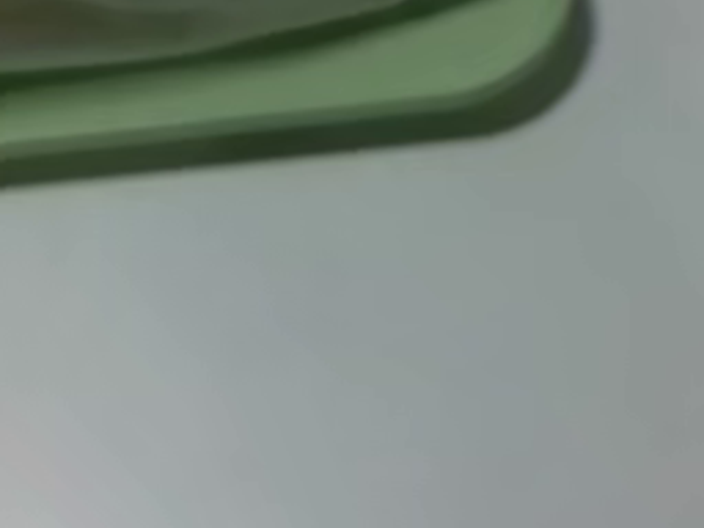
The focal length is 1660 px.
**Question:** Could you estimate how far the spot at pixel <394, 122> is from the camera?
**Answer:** The spot at pixel <394, 122> sits about 39.4 centimetres away.

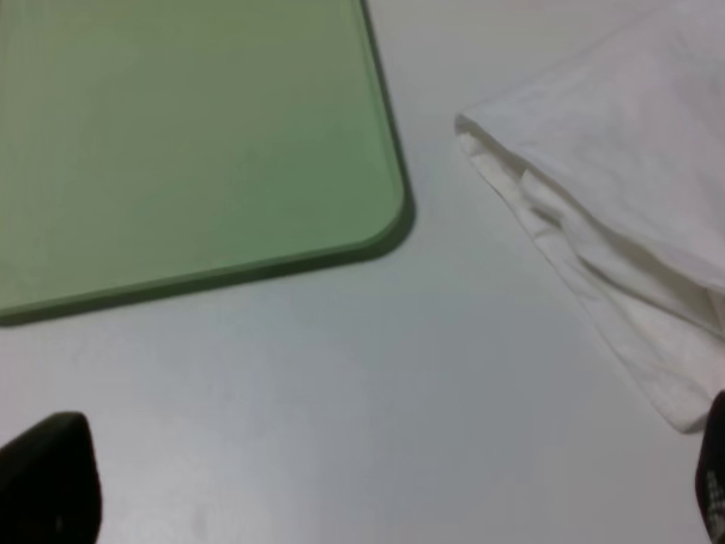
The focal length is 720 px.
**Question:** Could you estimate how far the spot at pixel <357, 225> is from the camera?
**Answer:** The spot at pixel <357, 225> sits about 39.9 centimetres away.

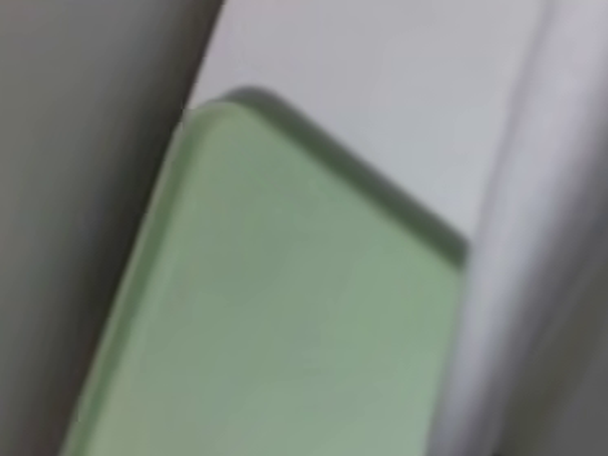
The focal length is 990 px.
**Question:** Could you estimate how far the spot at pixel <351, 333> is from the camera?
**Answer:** The spot at pixel <351, 333> sits about 39.9 centimetres away.

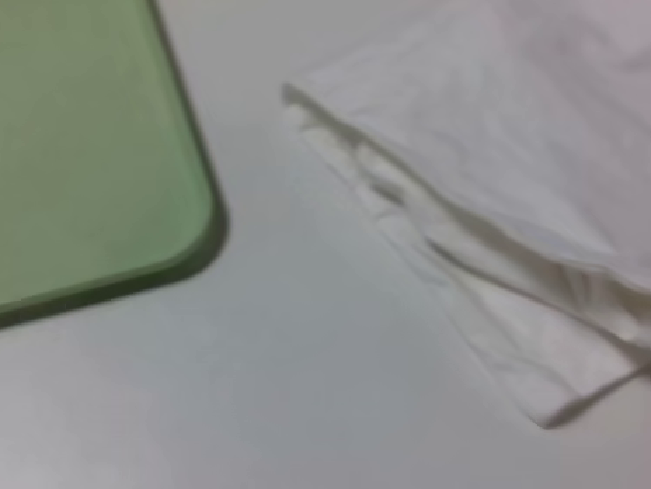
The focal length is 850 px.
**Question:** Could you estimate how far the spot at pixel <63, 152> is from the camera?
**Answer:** The spot at pixel <63, 152> sits about 41.4 centimetres away.

